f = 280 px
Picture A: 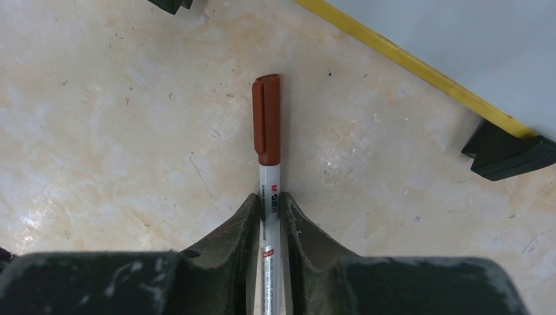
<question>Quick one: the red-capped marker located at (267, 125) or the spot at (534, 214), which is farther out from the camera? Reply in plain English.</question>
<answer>That's the spot at (534, 214).</answer>
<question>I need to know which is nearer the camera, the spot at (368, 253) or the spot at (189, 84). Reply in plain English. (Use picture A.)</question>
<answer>The spot at (189, 84) is nearer the lens.</answer>
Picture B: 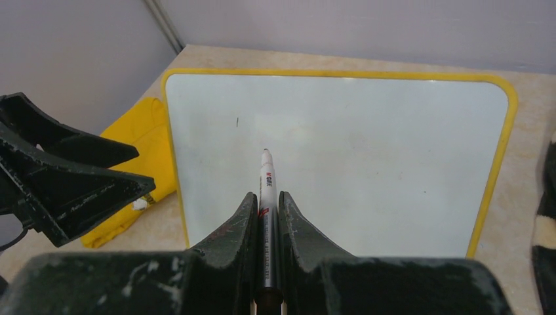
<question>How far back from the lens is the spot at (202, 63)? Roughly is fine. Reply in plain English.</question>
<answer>That's 78 centimeters.</answer>
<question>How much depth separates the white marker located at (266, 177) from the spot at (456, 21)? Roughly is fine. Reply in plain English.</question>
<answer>Roughly 33 centimeters.</answer>
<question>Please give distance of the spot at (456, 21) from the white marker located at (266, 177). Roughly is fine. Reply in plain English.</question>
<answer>About 53 centimeters.</answer>
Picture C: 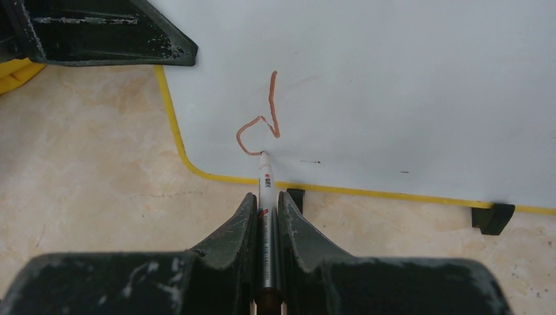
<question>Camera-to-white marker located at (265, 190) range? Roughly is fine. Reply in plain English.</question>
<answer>Somewhere near 16 centimeters.</answer>
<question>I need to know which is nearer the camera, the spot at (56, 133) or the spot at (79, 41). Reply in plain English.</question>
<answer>It looks like the spot at (79, 41) is nearer.</answer>
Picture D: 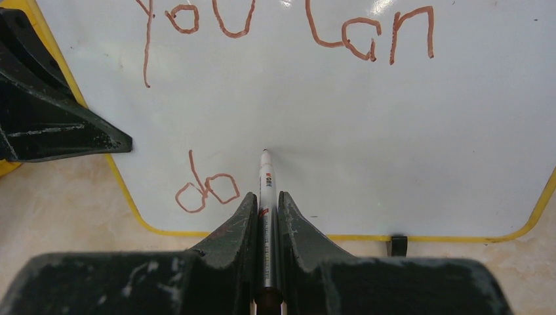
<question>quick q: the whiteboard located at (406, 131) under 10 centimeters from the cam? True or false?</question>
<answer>false</answer>
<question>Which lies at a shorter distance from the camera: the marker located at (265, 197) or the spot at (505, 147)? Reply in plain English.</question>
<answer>The marker located at (265, 197) is closer to the camera.</answer>
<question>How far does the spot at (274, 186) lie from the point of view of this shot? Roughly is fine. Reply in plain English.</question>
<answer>About 17 centimeters from the camera.</answer>
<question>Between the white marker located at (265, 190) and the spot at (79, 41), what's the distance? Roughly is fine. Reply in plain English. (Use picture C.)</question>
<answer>Looks like 13 centimeters.</answer>
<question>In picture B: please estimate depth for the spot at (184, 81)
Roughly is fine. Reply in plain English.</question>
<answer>Close to 32 centimeters.</answer>
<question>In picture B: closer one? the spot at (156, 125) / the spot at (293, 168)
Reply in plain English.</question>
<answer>I'd say the spot at (293, 168).</answer>
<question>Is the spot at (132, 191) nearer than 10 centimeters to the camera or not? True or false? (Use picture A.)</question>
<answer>false</answer>
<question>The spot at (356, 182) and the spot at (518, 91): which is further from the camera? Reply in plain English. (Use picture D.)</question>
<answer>The spot at (356, 182), it's more distant.</answer>
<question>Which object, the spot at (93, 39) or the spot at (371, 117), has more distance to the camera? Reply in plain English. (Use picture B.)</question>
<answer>The more distant is the spot at (93, 39).</answer>
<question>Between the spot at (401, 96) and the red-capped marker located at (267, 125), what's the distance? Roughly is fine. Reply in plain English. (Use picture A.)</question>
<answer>Roughly 7 centimeters in a straight line.</answer>
